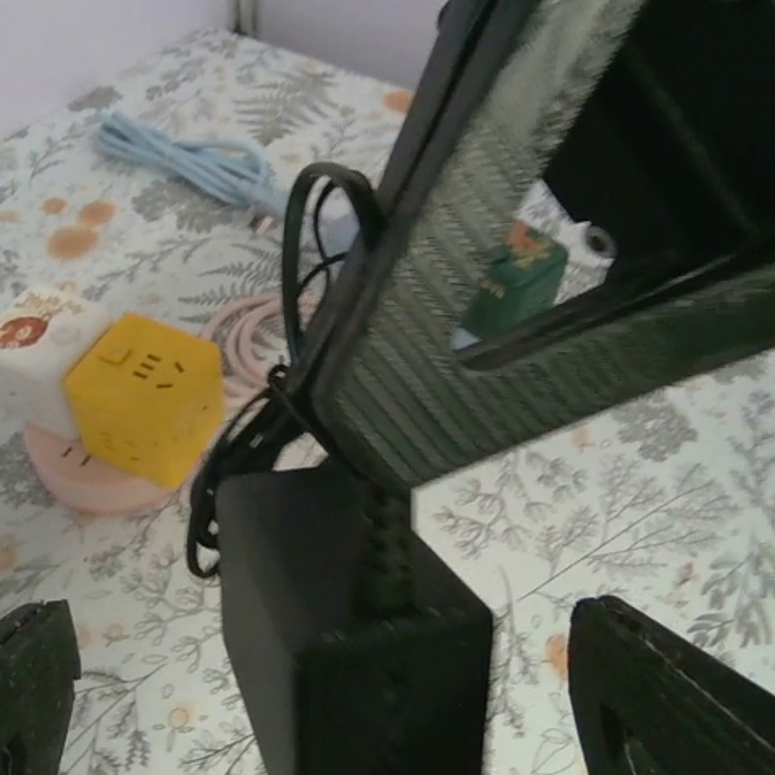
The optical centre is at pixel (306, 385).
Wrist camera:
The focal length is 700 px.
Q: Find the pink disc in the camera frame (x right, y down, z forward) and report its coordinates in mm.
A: -122, 55, 376
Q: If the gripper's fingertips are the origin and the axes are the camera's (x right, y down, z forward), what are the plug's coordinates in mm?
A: 4, -3, -15
